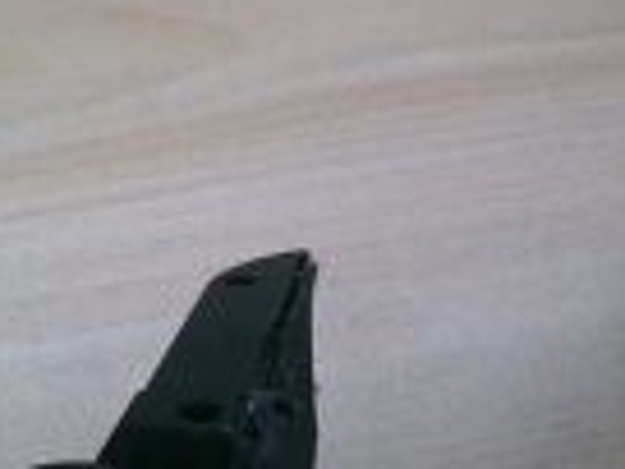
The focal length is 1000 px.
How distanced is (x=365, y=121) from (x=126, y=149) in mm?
38

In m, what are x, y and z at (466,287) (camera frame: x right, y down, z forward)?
(0.024, 0.008, 0.151)

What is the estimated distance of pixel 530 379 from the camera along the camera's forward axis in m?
0.143

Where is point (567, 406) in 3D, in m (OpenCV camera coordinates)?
(0.037, 0.025, 0.141)

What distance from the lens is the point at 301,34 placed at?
0.176 meters

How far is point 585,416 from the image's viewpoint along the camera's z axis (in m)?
0.140

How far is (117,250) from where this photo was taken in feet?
0.500

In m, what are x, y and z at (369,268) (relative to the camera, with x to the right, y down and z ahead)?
(0.009, 0.005, 0.152)

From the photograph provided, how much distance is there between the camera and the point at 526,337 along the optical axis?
146 mm

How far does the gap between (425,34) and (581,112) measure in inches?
1.21

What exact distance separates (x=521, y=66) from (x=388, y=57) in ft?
0.077

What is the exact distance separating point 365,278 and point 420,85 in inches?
1.55

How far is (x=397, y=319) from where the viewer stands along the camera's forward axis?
0.484ft

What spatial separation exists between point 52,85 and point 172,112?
0.064 ft

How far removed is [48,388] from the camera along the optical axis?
0.140 m

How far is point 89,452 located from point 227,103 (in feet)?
0.203

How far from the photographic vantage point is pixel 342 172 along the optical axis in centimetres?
16.1

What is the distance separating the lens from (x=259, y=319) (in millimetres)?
91
